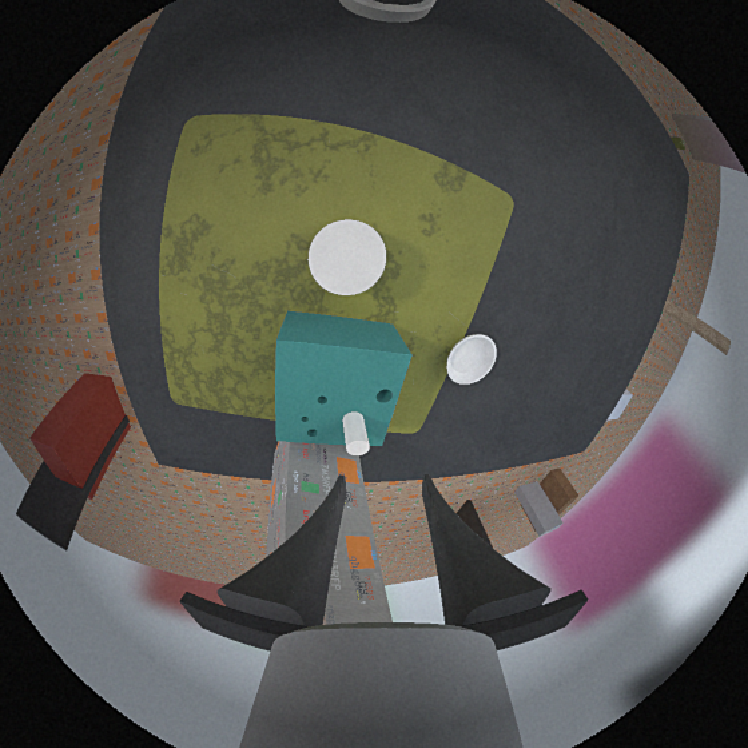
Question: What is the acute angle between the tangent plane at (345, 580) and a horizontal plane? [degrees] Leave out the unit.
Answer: 90

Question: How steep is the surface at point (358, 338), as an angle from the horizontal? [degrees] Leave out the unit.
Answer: 90

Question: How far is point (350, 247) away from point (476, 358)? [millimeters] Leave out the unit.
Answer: 195

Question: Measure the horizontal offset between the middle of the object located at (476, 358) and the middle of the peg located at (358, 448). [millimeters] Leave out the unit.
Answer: 138

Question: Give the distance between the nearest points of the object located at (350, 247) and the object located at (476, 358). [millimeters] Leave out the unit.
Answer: 118

